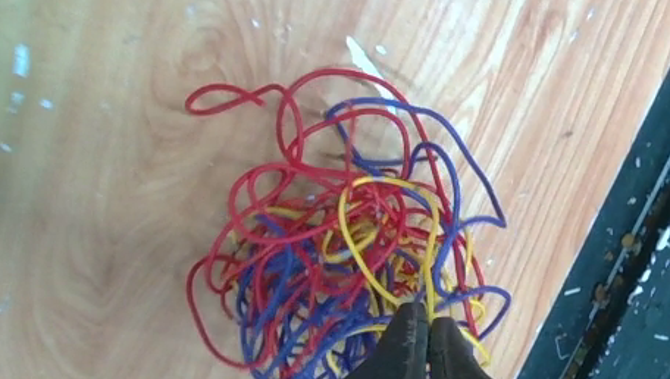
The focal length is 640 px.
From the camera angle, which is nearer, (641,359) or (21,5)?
(21,5)

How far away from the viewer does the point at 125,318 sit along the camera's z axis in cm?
23.0

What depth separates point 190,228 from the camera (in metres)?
0.226

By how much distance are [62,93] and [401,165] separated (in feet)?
0.362

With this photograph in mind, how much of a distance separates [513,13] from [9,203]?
0.584ft

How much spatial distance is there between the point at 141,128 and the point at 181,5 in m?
0.040

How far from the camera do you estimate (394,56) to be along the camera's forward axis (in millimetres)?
223

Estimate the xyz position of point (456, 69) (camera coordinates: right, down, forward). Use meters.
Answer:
(0.044, -0.043, 0.228)

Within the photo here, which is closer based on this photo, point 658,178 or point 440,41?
point 440,41

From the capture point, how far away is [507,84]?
0.764 ft

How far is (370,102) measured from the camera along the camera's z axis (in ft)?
0.738

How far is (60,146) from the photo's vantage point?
0.212 m

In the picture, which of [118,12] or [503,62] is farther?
[503,62]

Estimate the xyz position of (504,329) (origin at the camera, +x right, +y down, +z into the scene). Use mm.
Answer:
(73, 60, 261)

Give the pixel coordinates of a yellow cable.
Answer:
[363,231]

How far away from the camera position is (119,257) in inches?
8.84

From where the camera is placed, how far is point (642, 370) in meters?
0.283

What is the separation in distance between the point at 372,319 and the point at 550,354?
11.8 cm
